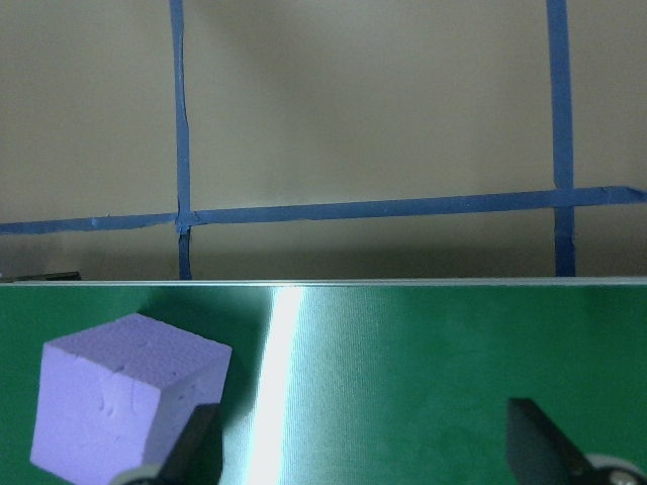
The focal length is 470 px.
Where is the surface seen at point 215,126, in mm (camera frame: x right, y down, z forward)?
(-77, -79, 321)

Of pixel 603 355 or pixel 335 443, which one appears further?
pixel 335 443

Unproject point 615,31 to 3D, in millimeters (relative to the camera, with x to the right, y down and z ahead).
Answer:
(155, -114, 251)

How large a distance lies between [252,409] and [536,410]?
152 millimetres

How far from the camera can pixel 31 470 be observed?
11.11 inches

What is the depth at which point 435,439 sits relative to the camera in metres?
0.216

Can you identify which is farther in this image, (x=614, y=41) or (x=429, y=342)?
(x=614, y=41)

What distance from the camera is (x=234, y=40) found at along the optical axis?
0.316 metres

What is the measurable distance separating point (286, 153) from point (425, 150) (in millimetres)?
89

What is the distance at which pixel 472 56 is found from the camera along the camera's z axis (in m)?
0.272

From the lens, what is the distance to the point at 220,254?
0.322m

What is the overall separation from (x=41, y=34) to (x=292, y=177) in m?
0.240

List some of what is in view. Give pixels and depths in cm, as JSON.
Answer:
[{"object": "cube", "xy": [120, 405], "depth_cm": 20.3}]

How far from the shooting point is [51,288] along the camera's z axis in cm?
27.8

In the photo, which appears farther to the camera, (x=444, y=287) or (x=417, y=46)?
(x=417, y=46)

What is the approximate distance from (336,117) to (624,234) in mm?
178

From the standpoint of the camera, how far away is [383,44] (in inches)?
11.30

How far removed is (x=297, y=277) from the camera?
30.7cm
